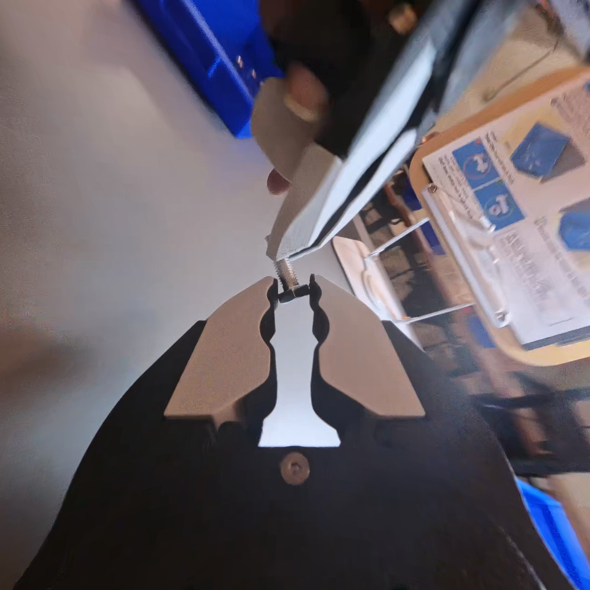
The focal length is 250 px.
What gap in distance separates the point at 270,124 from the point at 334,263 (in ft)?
0.982

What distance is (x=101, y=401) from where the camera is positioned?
0.123m

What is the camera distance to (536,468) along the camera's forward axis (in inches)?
40.13

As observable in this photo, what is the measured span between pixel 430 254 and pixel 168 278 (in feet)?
5.394

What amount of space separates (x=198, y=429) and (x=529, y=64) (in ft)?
18.297

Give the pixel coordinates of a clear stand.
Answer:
(478, 265)

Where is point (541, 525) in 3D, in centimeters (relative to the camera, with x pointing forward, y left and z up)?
(32.9, -32.7, -30.7)

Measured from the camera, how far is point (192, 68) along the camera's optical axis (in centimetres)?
28.5

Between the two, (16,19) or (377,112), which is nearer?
(377,112)

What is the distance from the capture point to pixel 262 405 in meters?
0.072

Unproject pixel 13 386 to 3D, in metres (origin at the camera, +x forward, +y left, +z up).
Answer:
(0.104, 0.118, -0.038)

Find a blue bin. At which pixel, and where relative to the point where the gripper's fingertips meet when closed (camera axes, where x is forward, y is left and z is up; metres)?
(217,64), offset (0.124, 0.084, 0.242)

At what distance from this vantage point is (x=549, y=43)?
127.82 inches

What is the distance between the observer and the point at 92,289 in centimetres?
13.9

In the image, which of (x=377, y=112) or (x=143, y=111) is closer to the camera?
(x=377, y=112)

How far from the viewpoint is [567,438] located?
1.040 m

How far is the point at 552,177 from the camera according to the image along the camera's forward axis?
0.309 metres

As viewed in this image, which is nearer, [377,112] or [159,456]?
[159,456]

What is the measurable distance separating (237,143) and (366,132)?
0.959 ft
